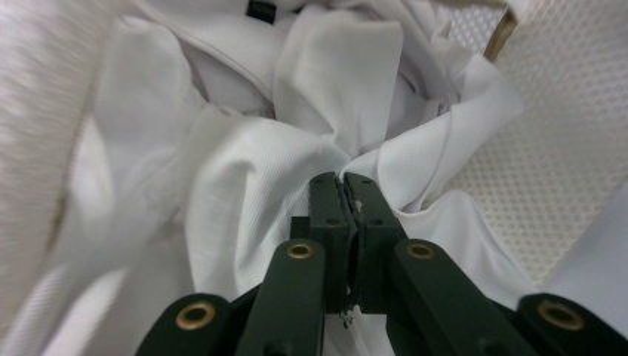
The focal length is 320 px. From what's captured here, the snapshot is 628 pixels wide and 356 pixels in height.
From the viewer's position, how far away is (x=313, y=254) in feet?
0.222

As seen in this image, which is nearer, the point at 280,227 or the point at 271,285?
the point at 271,285

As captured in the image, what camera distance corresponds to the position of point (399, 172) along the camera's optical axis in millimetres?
103

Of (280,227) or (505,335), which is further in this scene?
(280,227)

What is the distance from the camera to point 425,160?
107mm

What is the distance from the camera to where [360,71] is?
0.334 feet

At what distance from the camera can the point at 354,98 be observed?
0.103 meters

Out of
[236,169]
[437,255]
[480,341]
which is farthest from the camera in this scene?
[236,169]

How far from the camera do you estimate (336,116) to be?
0.101 metres

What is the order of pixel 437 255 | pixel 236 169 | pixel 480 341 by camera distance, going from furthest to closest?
1. pixel 236 169
2. pixel 437 255
3. pixel 480 341

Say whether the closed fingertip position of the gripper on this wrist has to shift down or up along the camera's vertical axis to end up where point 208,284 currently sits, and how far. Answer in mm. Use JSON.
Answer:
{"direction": "down", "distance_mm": 24}

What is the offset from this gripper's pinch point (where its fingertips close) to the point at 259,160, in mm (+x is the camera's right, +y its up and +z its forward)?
(-25, 12, -22)

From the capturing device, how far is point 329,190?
0.093 meters

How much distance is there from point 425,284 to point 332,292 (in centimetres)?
2.6

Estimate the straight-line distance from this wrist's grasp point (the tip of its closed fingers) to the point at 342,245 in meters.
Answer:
0.039

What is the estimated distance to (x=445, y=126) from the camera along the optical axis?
0.105 m

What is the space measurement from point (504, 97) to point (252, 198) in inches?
3.58

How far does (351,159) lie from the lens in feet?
0.354

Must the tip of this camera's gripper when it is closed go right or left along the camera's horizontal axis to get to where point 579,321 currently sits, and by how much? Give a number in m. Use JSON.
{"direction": "right", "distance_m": 0.034}

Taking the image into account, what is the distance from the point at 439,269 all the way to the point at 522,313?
15 mm

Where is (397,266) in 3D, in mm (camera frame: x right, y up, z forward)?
(17, -18, 65)

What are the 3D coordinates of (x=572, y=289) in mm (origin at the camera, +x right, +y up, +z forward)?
(122, -53, 151)

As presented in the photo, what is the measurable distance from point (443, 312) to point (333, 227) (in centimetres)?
3.0

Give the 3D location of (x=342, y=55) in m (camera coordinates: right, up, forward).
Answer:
(0.009, 0.038, 0.100)

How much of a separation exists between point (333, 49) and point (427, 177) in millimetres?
52

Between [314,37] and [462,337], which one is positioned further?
[314,37]
